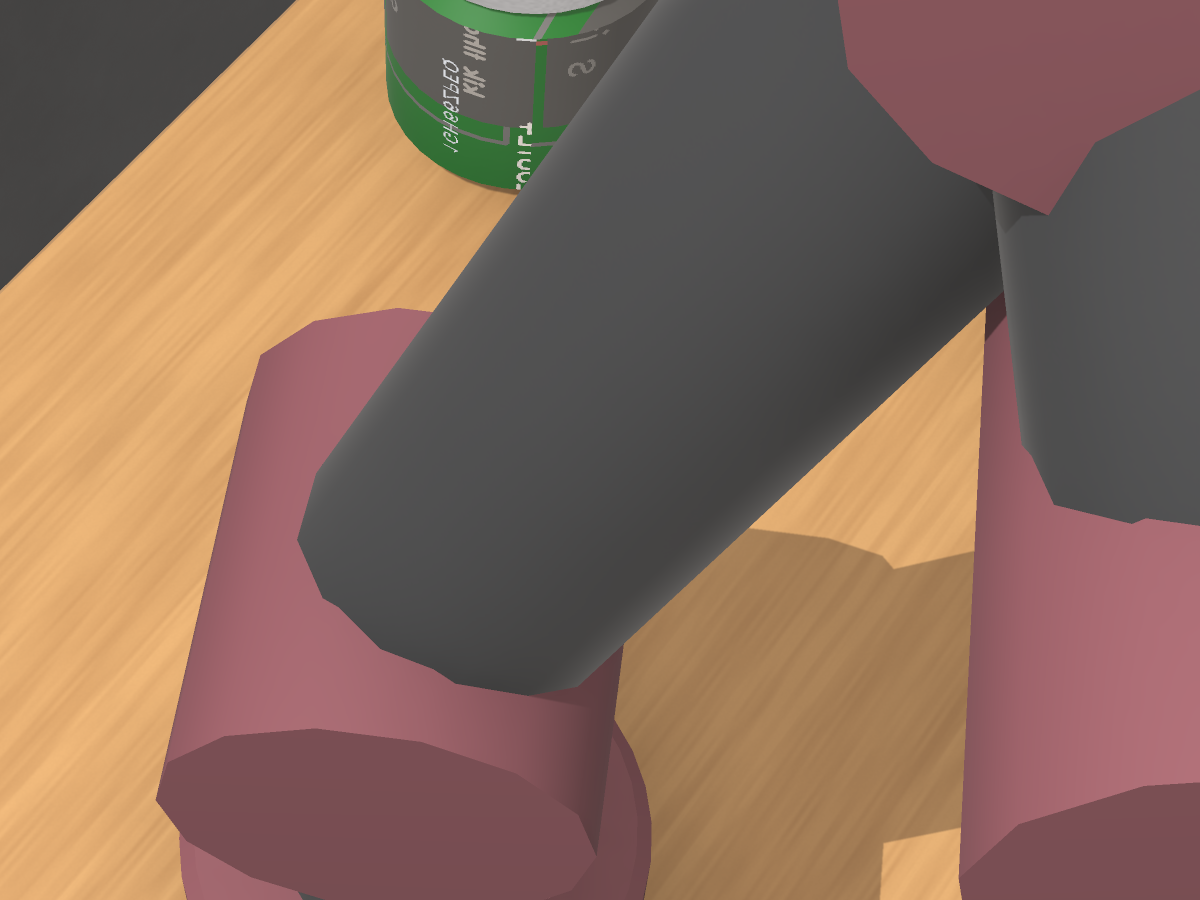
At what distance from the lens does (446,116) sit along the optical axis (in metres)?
0.789

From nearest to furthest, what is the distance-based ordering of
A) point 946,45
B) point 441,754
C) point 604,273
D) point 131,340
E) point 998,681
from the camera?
point 946,45, point 998,681, point 604,273, point 441,754, point 131,340

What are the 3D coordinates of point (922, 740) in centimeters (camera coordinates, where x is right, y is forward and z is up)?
(9.1, 72.3, -8.2)

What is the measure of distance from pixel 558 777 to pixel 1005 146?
0.743ft

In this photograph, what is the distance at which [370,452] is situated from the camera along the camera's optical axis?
49.3cm

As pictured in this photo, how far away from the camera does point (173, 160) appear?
32.09 inches

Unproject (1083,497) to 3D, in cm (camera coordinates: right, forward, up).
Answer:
(6.7, 35.5, -0.7)

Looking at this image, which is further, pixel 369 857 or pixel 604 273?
pixel 369 857

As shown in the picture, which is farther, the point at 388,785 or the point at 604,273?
the point at 388,785

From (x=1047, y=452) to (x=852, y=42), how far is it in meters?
0.074

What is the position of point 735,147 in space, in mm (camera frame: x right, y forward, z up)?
(20, 374, 44)

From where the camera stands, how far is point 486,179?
80.7cm

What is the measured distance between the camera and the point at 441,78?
77.5 cm

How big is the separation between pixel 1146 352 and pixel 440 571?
0.599ft

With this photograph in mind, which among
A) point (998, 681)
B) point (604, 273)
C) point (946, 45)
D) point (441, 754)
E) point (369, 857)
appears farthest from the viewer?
point (369, 857)

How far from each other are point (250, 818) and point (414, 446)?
11.2 centimetres

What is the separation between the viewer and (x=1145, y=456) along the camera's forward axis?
342 millimetres

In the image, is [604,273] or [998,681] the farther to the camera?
[604,273]

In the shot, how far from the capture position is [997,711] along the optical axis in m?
0.358

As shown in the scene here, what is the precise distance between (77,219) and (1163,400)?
1.725ft

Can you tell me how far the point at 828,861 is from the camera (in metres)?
0.702

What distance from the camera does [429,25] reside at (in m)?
0.759

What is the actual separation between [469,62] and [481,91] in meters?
0.012
